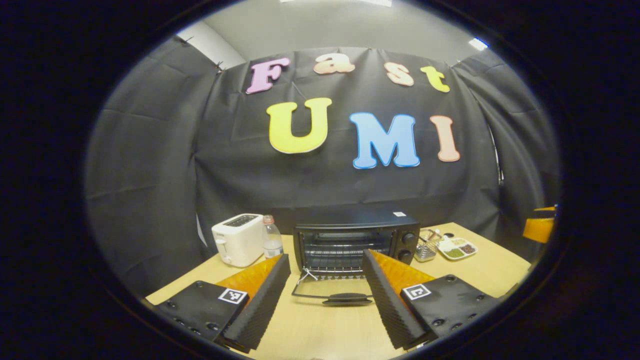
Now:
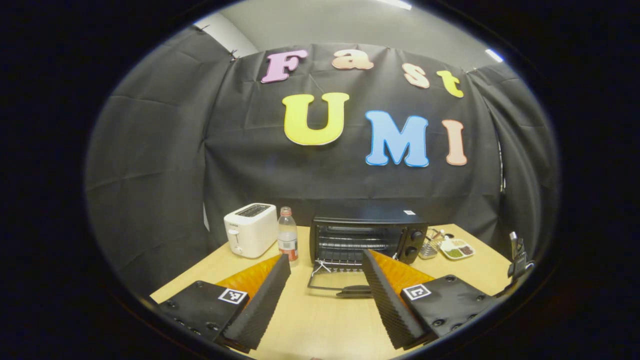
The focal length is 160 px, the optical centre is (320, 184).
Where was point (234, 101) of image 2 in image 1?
[221, 114]
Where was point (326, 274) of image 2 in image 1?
[314, 282]
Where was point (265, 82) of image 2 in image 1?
[250, 93]
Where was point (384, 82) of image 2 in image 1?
[367, 83]
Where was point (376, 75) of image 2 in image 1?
[358, 77]
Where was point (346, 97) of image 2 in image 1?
[328, 101]
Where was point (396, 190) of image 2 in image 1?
[388, 193]
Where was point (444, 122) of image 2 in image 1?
[432, 118]
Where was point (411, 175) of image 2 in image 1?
[402, 176]
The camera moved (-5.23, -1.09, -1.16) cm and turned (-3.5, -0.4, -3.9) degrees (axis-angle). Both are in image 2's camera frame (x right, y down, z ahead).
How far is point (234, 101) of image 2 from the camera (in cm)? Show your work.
Match in image 1: (221, 114)
Lens distortion: too large to triangulate
Estimated depth ≈ 77.0 cm
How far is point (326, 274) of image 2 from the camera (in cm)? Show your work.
Match in image 1: (314, 282)
Lens distortion: too large to triangulate
Estimated depth ≈ 42.3 cm
